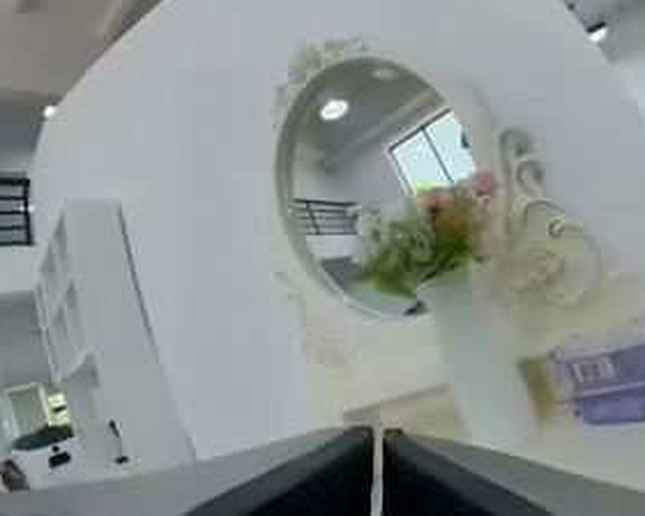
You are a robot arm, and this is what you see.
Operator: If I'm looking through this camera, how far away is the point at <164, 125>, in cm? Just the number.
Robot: 123.2
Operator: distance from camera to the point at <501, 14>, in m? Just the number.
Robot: 0.512
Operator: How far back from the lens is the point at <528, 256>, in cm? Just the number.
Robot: 49.2
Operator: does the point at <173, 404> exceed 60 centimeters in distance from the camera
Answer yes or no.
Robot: yes
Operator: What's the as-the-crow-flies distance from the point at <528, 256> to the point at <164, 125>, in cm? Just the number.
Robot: 128.3
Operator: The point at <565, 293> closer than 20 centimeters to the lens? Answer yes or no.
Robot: no
